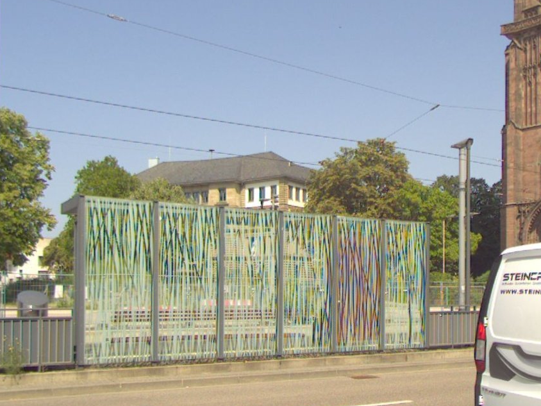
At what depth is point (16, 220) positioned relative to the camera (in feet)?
204

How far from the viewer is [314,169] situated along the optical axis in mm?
77375

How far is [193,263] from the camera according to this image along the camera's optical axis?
36.2ft

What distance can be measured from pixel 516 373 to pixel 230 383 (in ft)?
21.2

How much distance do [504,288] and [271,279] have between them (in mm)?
7617

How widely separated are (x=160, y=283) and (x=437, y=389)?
4.84 metres

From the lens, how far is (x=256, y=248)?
1156cm

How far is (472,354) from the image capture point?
446cm

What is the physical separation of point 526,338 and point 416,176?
244ft

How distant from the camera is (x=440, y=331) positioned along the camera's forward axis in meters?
13.6

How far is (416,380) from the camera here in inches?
389

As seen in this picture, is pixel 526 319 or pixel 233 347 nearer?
pixel 526 319

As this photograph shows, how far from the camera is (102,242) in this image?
10375 mm

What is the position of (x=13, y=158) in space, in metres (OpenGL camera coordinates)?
(-25.86, 4.20, -66.08)

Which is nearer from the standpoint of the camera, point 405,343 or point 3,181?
point 405,343

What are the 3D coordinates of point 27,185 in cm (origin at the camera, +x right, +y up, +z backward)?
(-2313, 147, -6196)

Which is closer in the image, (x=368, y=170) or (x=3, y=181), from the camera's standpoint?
(x=3, y=181)

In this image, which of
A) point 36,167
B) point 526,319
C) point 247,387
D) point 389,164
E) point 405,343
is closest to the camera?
point 526,319

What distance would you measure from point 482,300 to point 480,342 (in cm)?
30

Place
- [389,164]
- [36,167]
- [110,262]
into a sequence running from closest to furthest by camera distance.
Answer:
1. [110,262]
2. [36,167]
3. [389,164]

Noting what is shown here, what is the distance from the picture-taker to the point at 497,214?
257ft

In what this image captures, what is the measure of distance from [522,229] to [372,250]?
221ft

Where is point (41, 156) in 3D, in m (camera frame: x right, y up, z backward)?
(-22.15, 4.21, -63.26)
